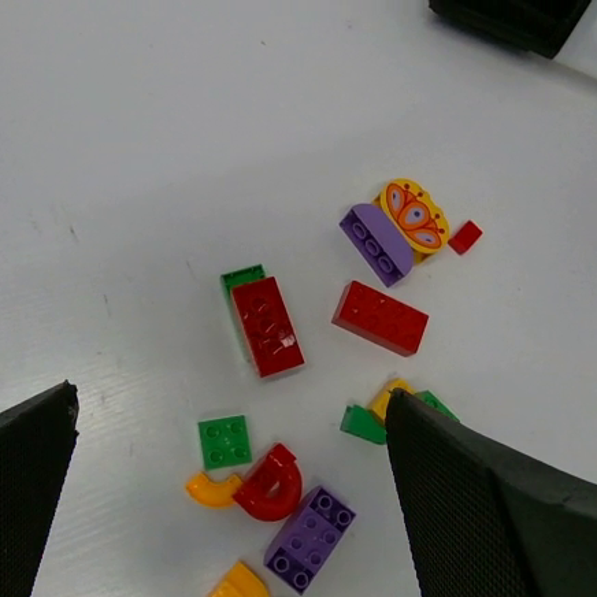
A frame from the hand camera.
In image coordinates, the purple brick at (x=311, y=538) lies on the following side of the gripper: right.
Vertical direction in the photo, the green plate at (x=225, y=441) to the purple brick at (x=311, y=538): down.
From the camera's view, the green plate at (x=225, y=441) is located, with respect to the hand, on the left.
